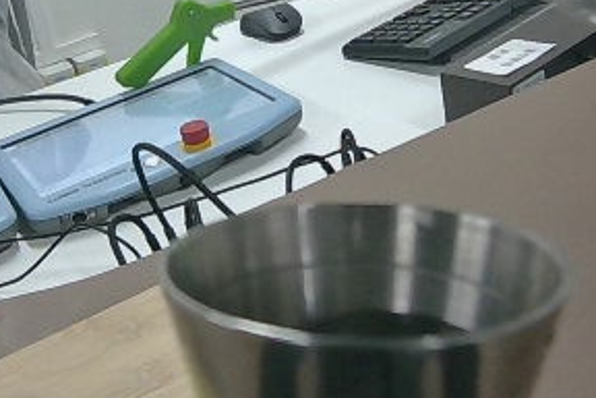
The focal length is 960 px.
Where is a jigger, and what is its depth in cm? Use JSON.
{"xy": [365, 343], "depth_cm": 9.4}
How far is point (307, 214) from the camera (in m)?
0.136
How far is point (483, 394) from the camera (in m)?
0.097
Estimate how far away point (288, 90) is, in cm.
111.2
